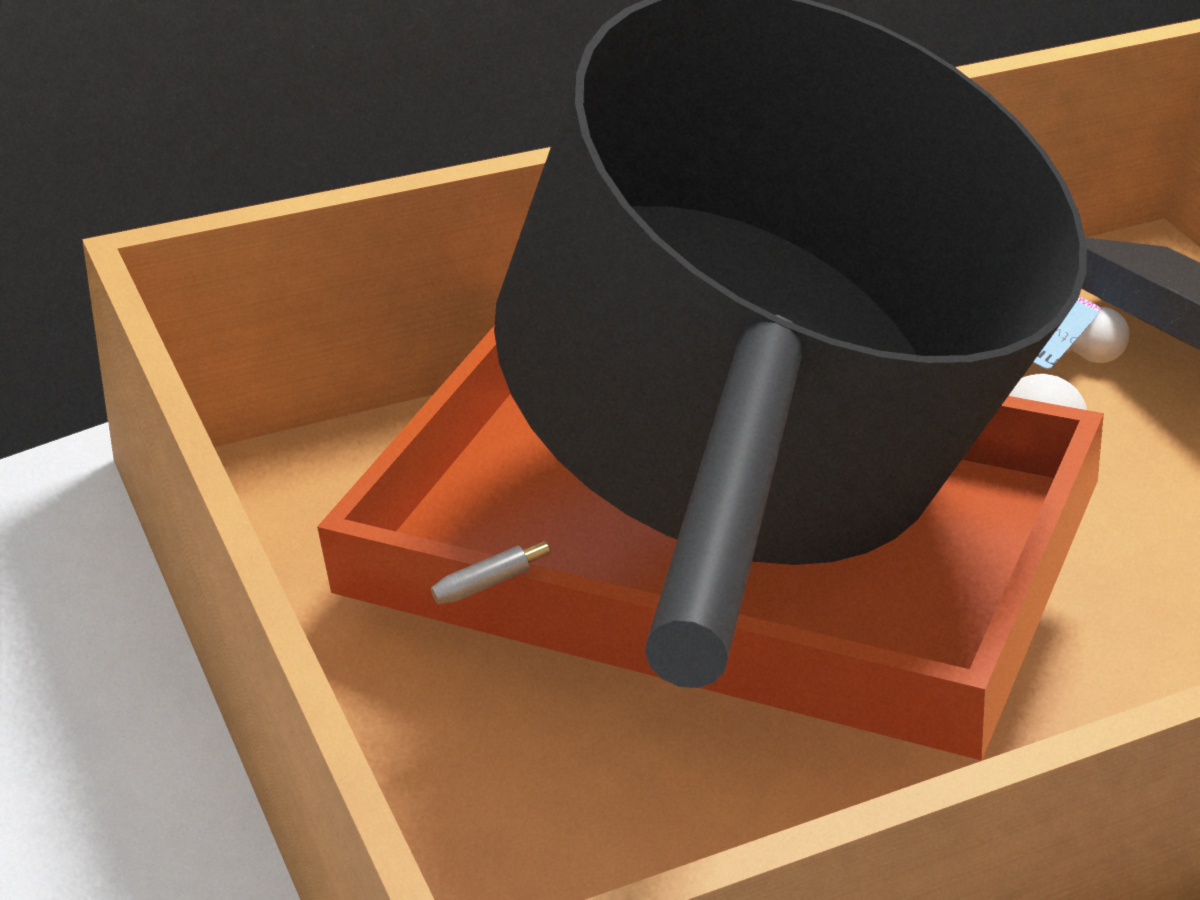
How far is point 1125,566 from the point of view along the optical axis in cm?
86.7

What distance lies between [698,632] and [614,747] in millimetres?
277

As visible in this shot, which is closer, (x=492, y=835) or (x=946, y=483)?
(x=492, y=835)

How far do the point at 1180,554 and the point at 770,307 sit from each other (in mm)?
223

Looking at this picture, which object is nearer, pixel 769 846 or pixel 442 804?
pixel 769 846

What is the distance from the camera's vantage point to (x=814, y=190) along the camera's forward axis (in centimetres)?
83.5

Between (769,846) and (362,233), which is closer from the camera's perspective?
(769,846)

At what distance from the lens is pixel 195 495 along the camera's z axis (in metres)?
0.709

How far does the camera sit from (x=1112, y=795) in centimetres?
64.4

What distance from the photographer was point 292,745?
0.650m

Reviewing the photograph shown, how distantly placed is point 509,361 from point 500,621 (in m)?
0.104

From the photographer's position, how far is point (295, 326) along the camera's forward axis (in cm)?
87.6

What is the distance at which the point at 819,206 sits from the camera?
839mm

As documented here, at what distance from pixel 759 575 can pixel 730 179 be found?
17.4 centimetres

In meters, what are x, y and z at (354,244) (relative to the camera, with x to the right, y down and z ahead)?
(-0.108, -0.091, 0.863)

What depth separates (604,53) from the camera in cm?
73.2

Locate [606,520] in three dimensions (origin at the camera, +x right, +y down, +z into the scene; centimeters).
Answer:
(0.3, 3.0, 82.2)
